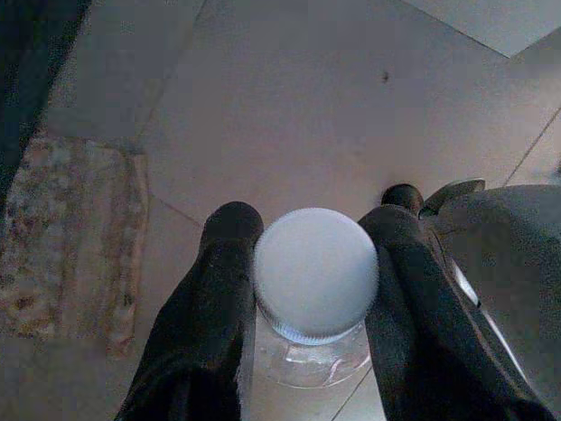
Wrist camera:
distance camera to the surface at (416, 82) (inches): 22.5
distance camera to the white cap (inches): 3.0
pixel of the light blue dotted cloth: Not in frame
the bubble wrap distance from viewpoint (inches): Not visible
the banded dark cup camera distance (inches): Not in this picture
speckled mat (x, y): (63, 237)
